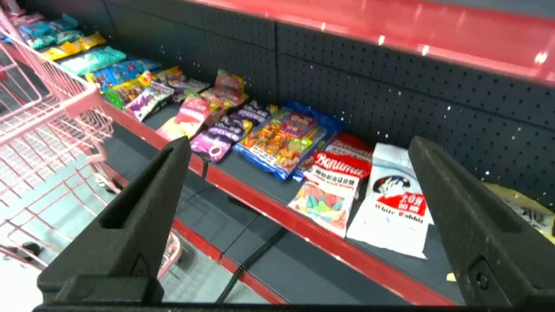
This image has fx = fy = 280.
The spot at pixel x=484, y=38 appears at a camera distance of 22.1 cm.
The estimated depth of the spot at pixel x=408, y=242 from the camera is 52.5 cm.
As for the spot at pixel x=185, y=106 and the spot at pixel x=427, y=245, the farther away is the spot at pixel x=185, y=106.
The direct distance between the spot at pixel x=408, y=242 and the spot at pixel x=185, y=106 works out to 66.6 cm.
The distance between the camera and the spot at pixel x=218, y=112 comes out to 82.0 cm.
